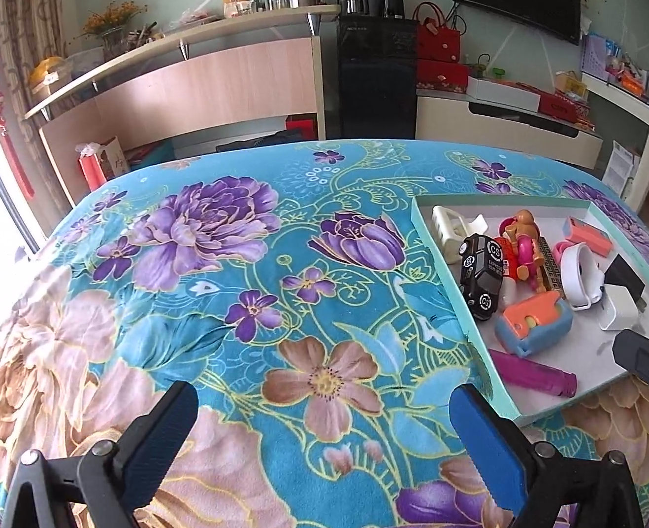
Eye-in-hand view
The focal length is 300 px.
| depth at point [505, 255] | 0.232 meters |
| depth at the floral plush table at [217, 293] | 0.248 meters |
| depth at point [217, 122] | 1.378 meters |
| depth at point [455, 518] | 0.111 meters |
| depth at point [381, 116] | 1.231 meters |
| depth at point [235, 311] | 0.232 meters |
